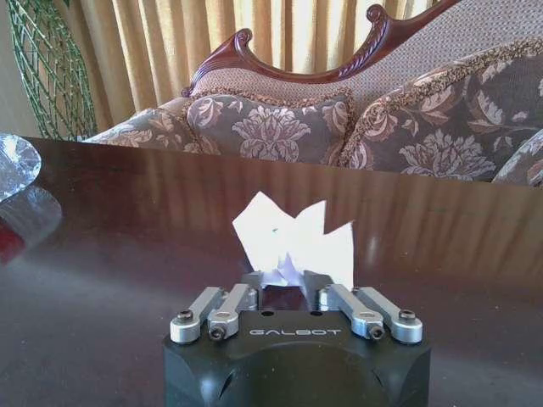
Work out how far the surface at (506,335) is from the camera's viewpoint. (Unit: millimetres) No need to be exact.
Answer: 193 mm
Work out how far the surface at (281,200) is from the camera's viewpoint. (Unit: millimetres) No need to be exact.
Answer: 331 mm
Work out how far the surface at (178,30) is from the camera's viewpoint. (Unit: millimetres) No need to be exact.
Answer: 2098 mm
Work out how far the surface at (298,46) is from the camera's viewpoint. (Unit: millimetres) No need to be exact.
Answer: 1923 mm
